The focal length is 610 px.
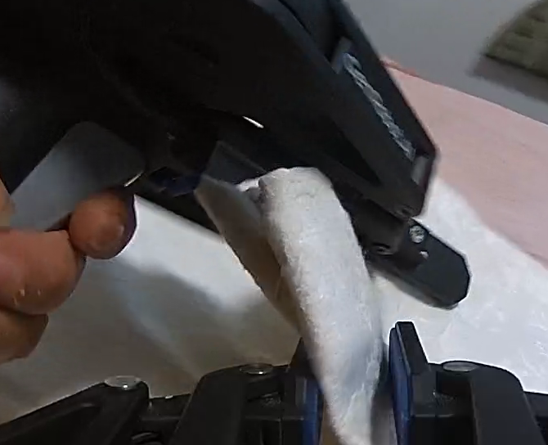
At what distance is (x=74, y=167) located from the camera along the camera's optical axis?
134 mm

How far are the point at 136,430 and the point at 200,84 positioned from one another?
0.075 metres

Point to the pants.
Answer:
(542, 303)

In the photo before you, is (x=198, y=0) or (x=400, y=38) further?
(x=400, y=38)

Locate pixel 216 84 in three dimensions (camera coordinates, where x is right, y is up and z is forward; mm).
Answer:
(-13, 29, 128)

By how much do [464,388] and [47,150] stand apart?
0.100 metres

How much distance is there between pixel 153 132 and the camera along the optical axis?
14.0 cm

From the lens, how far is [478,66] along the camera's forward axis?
1.438 m

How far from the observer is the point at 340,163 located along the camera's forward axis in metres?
0.150

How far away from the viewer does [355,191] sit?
16.0 centimetres

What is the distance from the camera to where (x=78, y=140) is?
135 millimetres

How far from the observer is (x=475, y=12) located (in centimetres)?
140.5

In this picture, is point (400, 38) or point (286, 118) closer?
point (286, 118)

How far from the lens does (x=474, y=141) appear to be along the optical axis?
0.540 metres

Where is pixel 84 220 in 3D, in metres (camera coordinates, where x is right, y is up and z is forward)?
(-0.042, 0.000, 0.131)

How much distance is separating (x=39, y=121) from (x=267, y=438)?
0.085 metres

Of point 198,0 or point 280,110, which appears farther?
point 280,110
